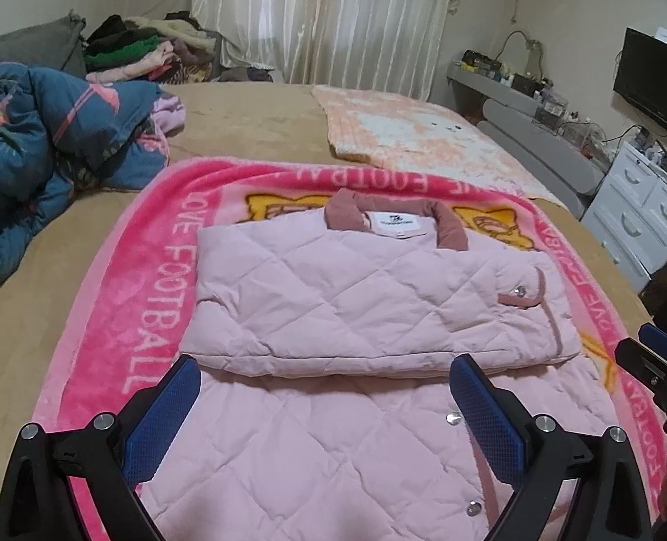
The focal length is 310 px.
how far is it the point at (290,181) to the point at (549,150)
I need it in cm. About 168.4 centimetres.
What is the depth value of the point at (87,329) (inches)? About 11.6 inches.
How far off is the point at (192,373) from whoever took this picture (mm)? About 103 millimetres.
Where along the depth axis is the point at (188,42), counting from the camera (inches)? About 55.4 inches.
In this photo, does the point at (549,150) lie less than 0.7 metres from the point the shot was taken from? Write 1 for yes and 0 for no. 0
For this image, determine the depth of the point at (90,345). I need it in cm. About 27.9 centimetres.
